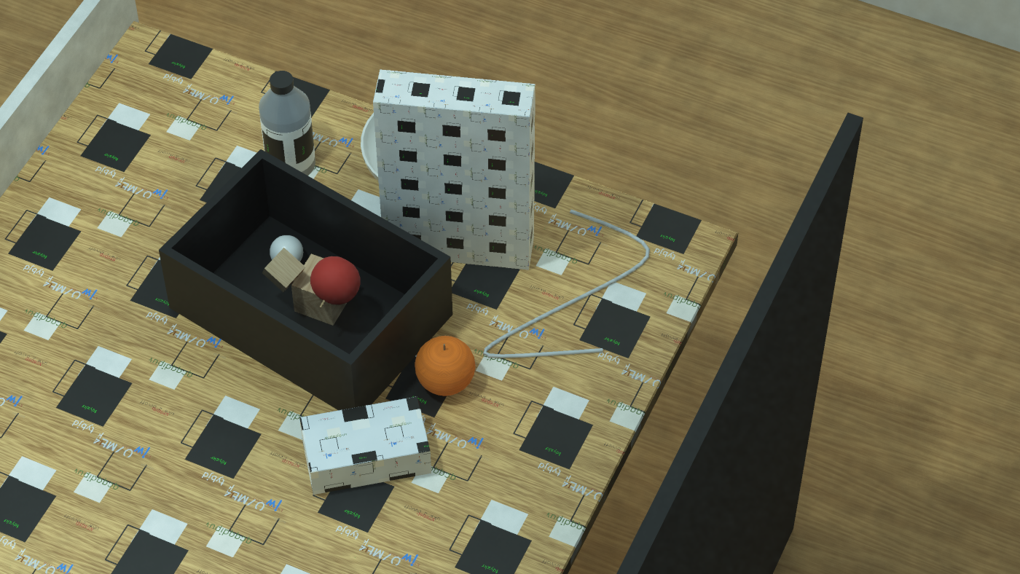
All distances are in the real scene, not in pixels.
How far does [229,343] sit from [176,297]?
88mm

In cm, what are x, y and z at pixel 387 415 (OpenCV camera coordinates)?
(-14.8, 15.5, 296.6)

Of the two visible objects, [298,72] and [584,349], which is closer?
[584,349]

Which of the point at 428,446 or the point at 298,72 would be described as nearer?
the point at 428,446

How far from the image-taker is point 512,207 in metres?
3.06

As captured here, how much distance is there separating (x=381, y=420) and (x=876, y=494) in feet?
3.48

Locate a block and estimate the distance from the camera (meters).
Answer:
(283, 269), 3.048 meters

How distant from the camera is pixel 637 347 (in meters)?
3.09

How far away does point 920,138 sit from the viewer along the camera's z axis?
4.16 meters

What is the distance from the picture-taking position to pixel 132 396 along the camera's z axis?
304.4 cm

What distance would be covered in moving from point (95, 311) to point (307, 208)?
0.983 ft

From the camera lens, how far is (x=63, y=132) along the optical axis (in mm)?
3305

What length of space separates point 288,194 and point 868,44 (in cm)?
149.6

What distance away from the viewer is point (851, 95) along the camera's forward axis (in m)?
4.22

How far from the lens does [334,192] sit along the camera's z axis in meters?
3.08

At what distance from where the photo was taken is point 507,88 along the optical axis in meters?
2.95

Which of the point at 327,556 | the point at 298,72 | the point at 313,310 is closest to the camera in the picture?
the point at 327,556

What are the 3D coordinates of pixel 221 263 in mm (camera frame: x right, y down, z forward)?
(-372, -30, 3162)
